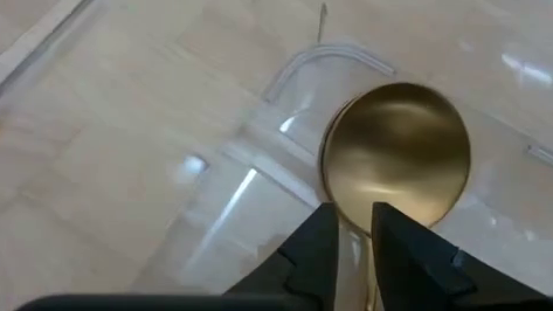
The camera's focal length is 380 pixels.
Input: Are the camera and the point at (239, 181) separated by more than 20 cm? Reply YES or NO.
Output: NO
Input: For my depth test, please say which of the point at (437, 20) and the point at (146, 267) is the farther object. Answer in a sentence.
Output: Of the point at (437, 20) and the point at (146, 267), the more distant from the viewpoint is the point at (437, 20).
Input: Tell me how far into the scene the point at (500, 91) sits, measured from the camera. Answer in a sentence.
Output: The z-distance from the camera to the point at (500, 91) is 15 cm.
